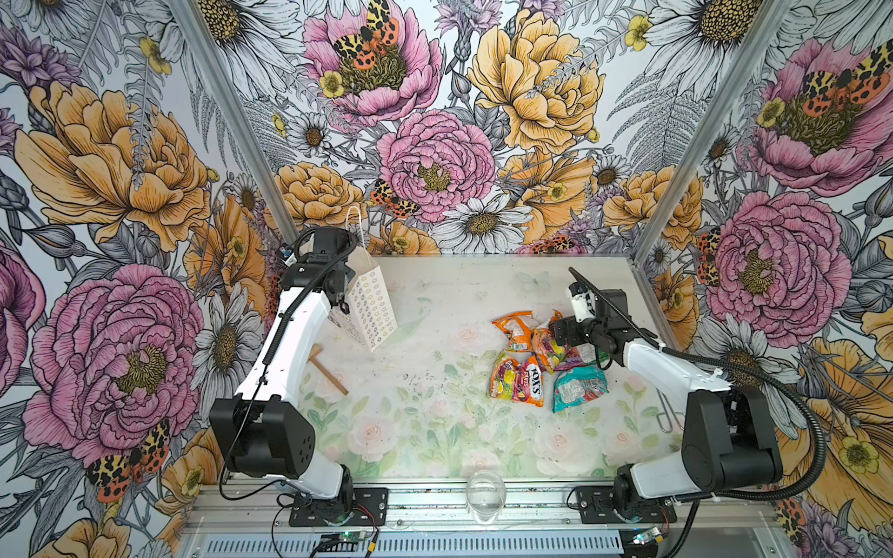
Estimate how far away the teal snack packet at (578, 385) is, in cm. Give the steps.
Edge pixels: (572, 367), (583, 403)
Real size ~ 9.2 cm
Size in pixels = sqrt((583 - 572)**2 + (403 - 367)**2) = 38 px
Focal length ~ 350 px
Depth = focal length * real size / size in pixels = 350 * 9.2 / 38 = 84.7 cm
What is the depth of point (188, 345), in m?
0.74
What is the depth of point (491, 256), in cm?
128.5
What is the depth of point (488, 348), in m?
1.01
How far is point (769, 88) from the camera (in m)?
0.76
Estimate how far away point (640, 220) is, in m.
1.17
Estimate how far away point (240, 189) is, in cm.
92.6
